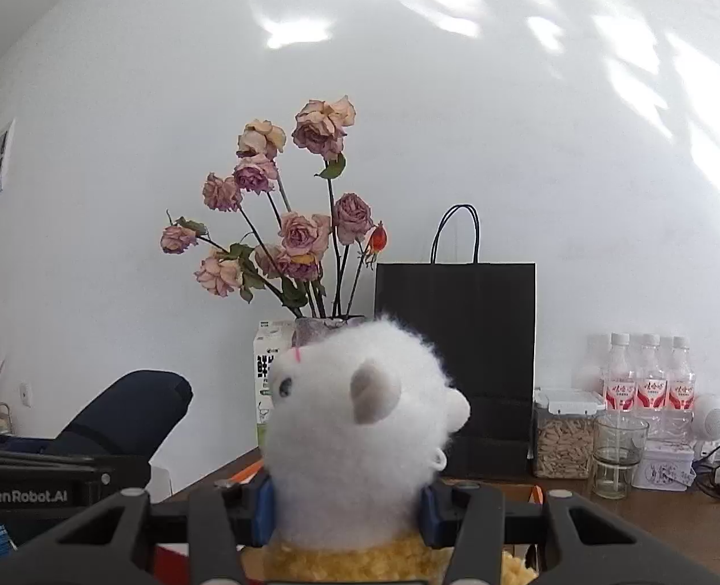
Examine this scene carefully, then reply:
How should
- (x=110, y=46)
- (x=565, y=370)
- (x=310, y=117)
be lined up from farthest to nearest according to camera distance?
(x=110, y=46) → (x=565, y=370) → (x=310, y=117)

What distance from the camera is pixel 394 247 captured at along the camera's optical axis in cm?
78.0

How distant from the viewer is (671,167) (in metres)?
0.612

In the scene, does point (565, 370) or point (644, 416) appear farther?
point (565, 370)

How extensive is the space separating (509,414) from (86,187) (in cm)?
128.2

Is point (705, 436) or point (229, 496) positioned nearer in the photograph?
point (229, 496)

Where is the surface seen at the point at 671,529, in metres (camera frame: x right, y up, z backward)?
(0.398, -0.272, -0.362)

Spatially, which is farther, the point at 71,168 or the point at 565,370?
the point at 71,168

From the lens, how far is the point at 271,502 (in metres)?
0.097

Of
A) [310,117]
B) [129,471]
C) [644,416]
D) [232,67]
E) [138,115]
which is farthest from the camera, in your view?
[138,115]

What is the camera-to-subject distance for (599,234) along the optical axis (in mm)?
660

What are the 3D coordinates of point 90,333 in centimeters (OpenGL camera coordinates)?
(-78.7, -8.9, -106.2)

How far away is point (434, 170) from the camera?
0.761m

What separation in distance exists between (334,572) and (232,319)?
84.6 cm

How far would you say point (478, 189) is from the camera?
73.3 cm

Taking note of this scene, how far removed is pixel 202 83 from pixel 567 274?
0.948 m

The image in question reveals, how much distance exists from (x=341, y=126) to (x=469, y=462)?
51.8 cm

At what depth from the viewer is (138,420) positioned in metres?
0.201

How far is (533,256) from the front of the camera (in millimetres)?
698

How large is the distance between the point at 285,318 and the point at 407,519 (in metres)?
0.769

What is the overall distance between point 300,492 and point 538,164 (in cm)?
74.7

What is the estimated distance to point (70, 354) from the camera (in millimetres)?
1097

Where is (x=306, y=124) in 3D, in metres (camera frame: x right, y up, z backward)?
(-0.064, 0.211, -0.498)
